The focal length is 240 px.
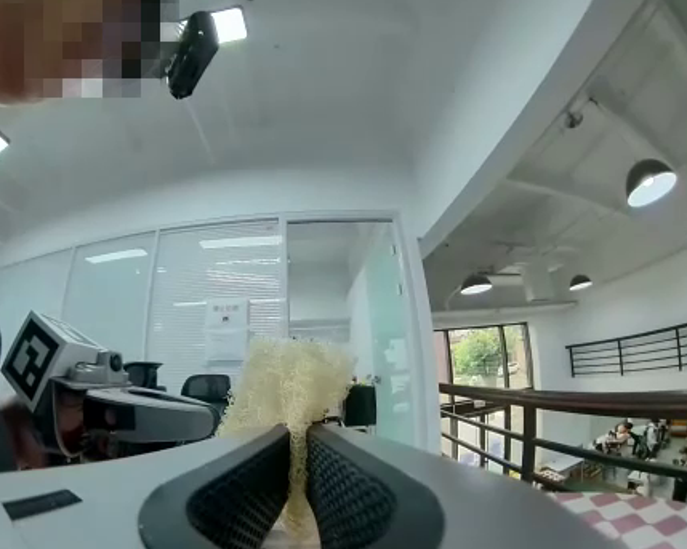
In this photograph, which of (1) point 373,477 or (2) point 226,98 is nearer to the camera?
(1) point 373,477

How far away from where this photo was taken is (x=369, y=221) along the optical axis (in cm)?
204.6

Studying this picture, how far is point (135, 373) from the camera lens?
34.52 inches

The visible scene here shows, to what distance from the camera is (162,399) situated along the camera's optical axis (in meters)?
0.169

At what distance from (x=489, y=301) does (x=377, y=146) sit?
15.240ft

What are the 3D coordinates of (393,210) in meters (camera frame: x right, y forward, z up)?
(0.431, 2.080, 0.552)

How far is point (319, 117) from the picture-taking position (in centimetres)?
231.1

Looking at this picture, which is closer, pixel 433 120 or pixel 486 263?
pixel 433 120

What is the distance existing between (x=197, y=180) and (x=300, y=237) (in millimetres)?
1104

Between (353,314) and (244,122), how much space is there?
239.5 cm

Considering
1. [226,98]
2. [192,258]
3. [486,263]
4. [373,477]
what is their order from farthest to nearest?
1. [486,263]
2. [226,98]
3. [192,258]
4. [373,477]

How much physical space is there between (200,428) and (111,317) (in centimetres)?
218.4

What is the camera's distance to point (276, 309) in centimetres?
165.5

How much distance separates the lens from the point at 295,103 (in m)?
2.115

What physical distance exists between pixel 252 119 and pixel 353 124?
1.038 metres

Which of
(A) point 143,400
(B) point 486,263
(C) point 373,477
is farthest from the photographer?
(B) point 486,263

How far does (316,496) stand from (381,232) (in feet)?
7.278

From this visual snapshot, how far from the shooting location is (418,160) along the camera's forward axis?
2.004m

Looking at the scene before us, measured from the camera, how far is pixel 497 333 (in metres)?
5.656

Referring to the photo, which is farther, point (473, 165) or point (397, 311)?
point (397, 311)

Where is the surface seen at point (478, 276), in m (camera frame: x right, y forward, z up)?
(2.297, 3.965, 0.007)

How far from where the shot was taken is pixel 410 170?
7.201 feet

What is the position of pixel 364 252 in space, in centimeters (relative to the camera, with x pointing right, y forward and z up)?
(21.9, 254.0, 23.5)
